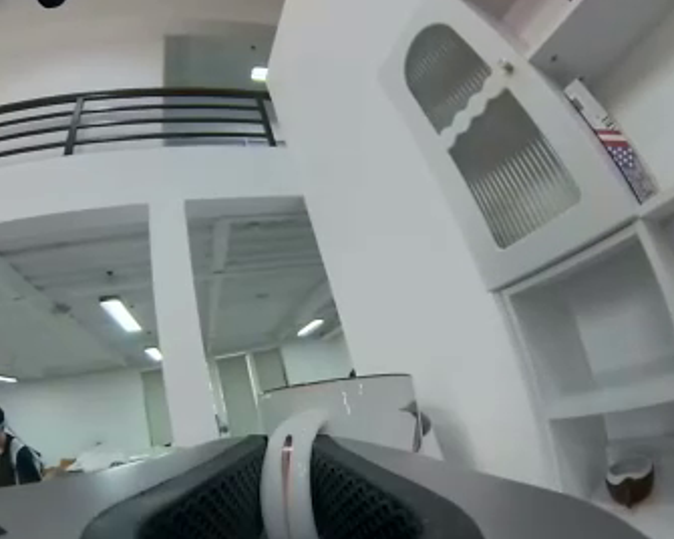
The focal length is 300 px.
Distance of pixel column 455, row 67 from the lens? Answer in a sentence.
That's 59 cm.

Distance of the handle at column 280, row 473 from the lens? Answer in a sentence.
That's 9 cm.

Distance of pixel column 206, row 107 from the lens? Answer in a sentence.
That's 237 cm.

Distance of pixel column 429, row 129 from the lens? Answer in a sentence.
That's 69 cm.

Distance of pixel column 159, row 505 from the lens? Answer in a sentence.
That's 5 cm.

